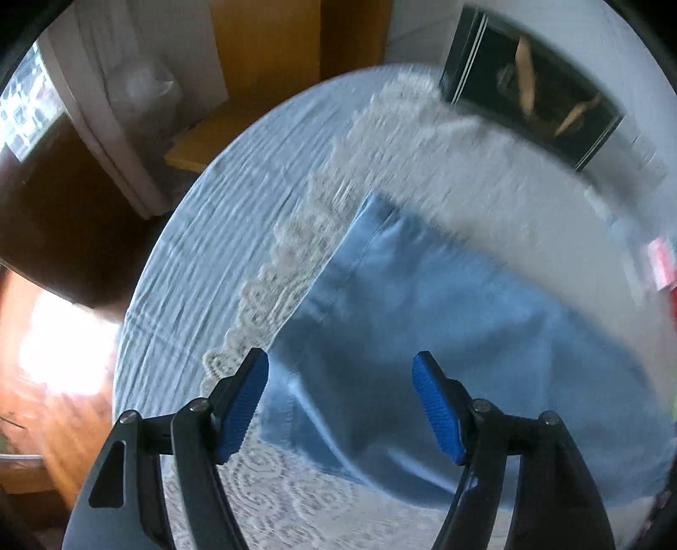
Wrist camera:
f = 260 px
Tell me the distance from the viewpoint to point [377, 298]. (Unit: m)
0.170
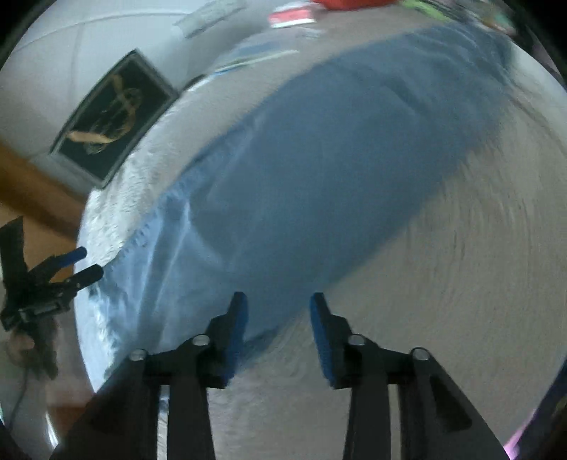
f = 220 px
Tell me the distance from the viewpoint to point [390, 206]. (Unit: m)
0.142
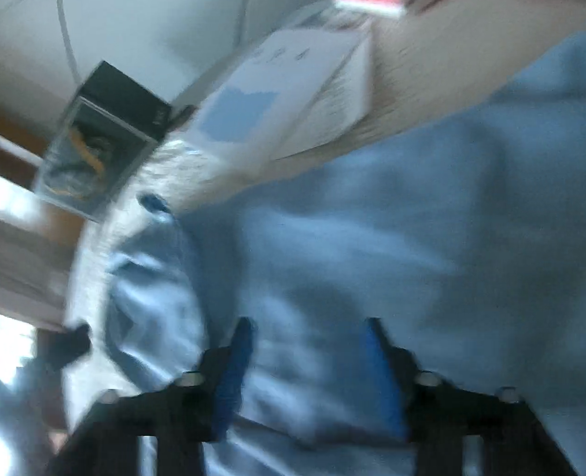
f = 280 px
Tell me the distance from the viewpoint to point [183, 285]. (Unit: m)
0.228
